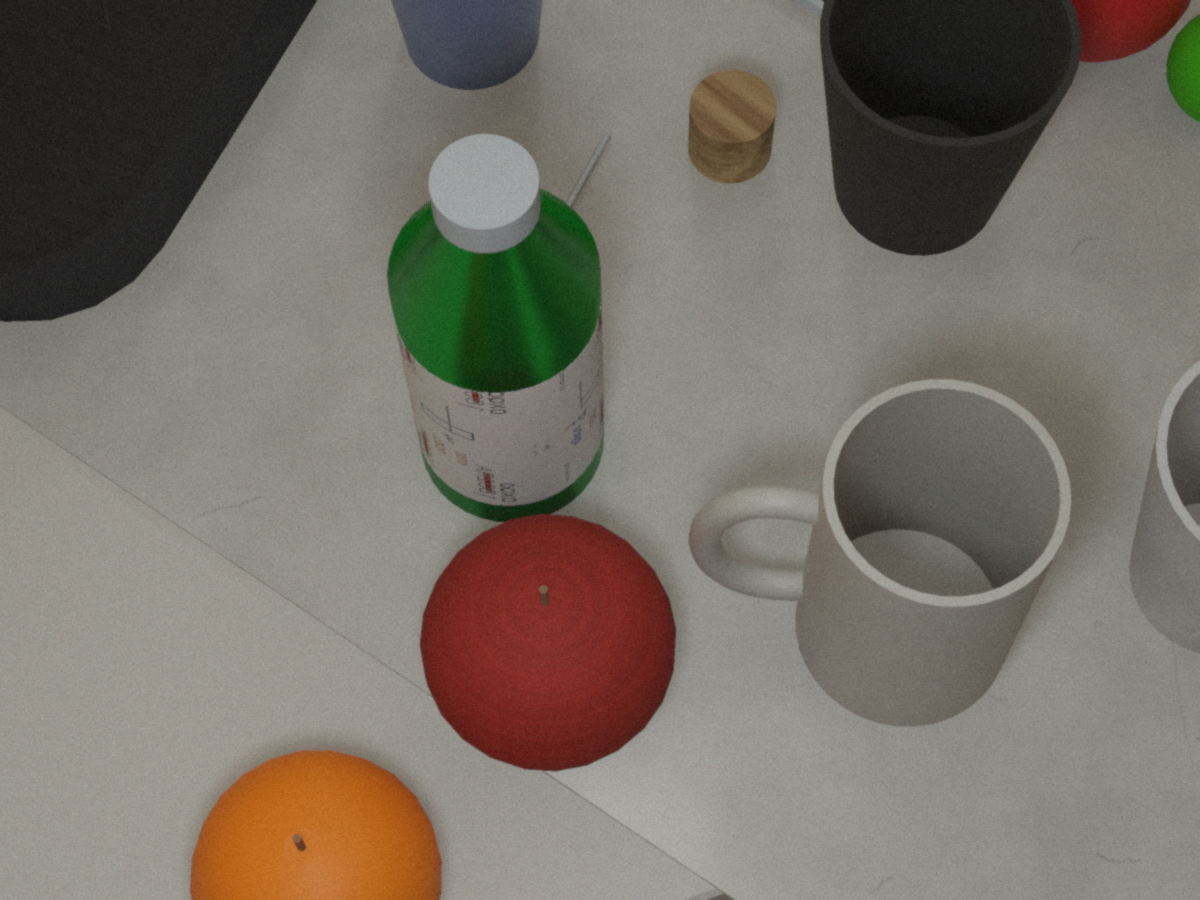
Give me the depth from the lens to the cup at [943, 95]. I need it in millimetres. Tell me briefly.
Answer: Looks like 793 millimetres.
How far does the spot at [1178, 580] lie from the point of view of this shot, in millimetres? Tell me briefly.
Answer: Estimated at 677 millimetres.
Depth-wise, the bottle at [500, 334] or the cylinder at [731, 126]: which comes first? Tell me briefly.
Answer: The bottle is nearer.
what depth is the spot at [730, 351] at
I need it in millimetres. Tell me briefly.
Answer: Estimated at 771 millimetres.
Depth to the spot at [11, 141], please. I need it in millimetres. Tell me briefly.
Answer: The depth is 806 millimetres.
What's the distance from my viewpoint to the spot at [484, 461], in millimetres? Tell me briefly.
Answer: Roughly 701 millimetres.
